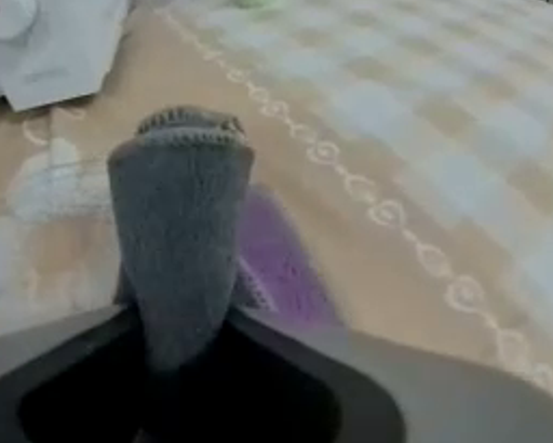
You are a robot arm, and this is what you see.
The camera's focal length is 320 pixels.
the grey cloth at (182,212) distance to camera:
82mm
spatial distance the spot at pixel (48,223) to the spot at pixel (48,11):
137mm
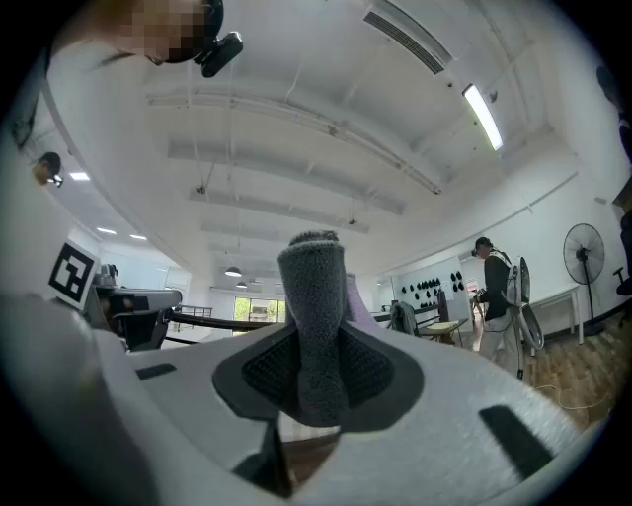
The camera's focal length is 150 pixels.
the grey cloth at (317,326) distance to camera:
89mm
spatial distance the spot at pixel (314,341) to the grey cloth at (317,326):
12mm
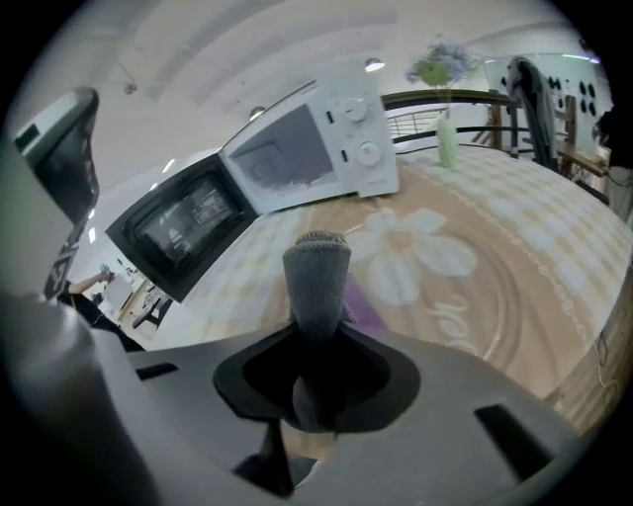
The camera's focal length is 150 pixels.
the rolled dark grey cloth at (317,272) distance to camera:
84mm
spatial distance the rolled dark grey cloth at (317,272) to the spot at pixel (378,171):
242mm
